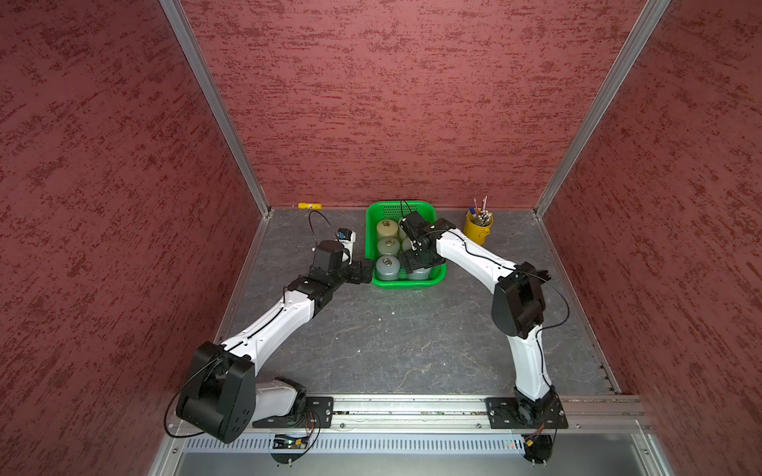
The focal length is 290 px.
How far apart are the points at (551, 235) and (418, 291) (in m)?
0.642
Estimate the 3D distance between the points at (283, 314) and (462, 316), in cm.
60.6
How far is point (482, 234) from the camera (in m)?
1.049
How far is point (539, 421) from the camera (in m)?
0.692
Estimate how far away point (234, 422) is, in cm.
41.6
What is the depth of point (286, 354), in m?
0.855
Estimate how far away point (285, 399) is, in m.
0.617
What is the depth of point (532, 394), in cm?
63.7
